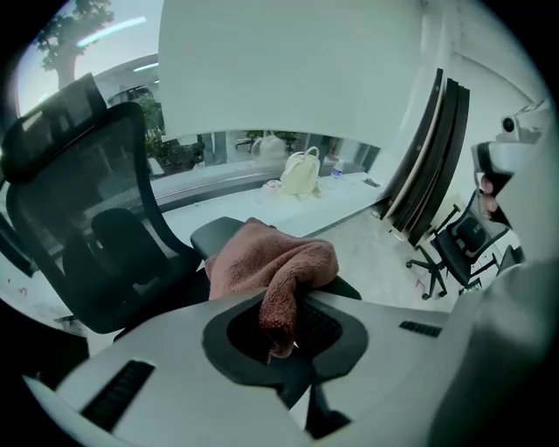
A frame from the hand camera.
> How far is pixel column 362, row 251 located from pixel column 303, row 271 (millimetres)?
1269
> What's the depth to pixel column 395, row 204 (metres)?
1.360
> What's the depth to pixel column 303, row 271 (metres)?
0.095
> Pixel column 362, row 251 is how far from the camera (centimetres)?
109.6
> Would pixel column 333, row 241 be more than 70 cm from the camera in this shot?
Yes.
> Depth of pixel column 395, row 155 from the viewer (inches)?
41.3
